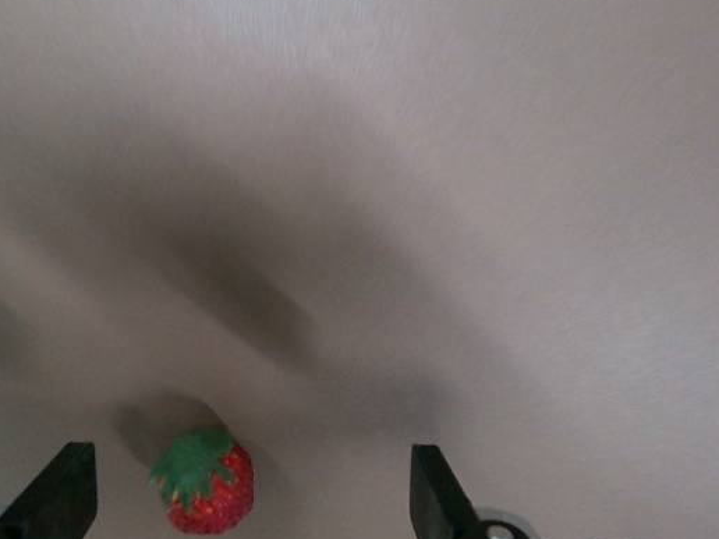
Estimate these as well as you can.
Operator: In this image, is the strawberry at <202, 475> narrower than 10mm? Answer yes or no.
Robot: no
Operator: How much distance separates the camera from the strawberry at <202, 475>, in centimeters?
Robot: The camera is 15.9cm from the strawberry at <202, 475>.
